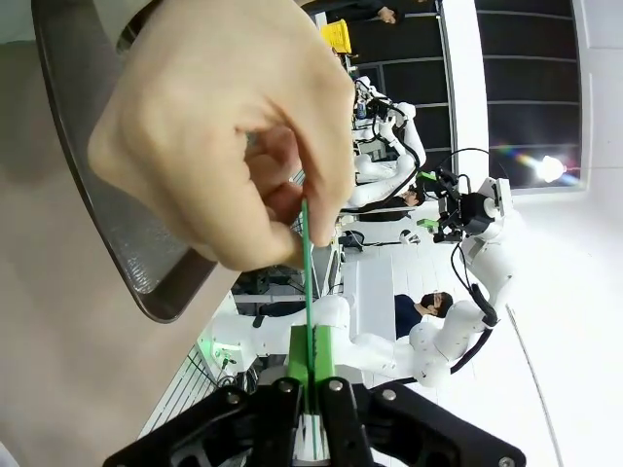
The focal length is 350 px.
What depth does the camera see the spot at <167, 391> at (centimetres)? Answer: It's about 75.2 centimetres away.
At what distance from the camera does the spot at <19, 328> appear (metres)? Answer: Somewhere near 0.294 metres.
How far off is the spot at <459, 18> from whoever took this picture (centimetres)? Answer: It's about 455.0 centimetres away.
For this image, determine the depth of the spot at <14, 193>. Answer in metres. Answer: Somewhere near 0.300 metres.
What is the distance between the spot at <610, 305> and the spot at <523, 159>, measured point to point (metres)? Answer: Around 3.138 metres, point to point.
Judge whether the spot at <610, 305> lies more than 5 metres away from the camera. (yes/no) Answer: No.
